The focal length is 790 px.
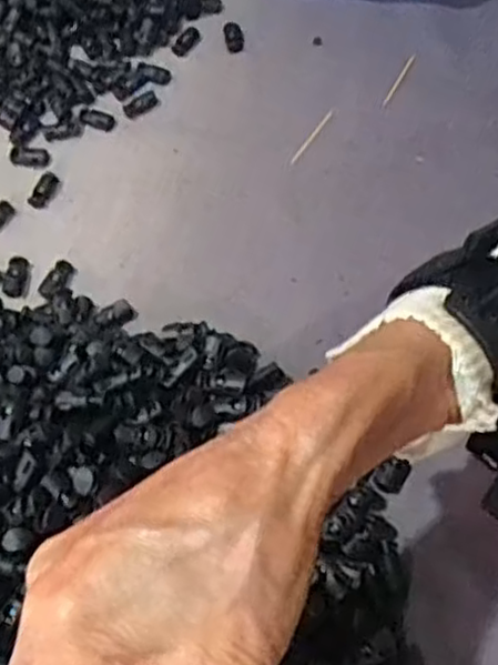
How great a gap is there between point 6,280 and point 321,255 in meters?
0.207

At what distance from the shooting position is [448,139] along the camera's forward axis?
22.07 inches

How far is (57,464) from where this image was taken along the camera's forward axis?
387mm

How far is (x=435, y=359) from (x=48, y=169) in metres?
0.401

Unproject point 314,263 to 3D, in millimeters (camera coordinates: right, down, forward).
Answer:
(43, -46, 513)

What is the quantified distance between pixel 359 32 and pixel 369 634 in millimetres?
460

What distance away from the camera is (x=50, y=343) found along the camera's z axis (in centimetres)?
45.9

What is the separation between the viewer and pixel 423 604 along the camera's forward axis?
0.400 metres

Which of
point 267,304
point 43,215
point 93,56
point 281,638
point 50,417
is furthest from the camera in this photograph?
point 93,56

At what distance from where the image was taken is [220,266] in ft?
1.698

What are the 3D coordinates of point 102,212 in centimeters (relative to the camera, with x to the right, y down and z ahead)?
(-10.3, -8.5, 55.0)

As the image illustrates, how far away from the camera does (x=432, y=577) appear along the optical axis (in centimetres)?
40.9

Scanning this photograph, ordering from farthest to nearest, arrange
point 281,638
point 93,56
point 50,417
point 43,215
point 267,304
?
point 93,56, point 43,215, point 267,304, point 50,417, point 281,638

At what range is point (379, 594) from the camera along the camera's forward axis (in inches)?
15.69

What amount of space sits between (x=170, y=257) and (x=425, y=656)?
279 mm

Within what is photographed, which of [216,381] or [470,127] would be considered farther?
[470,127]

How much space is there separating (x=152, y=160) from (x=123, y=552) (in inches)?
16.30

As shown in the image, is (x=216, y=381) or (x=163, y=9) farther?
(x=163, y=9)

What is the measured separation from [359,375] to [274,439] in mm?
33

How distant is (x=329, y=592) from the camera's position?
15.23 inches

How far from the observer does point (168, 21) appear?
630mm

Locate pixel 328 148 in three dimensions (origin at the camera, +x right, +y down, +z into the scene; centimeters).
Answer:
(5.8, -13.3, 55.9)

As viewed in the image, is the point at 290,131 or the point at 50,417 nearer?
the point at 50,417
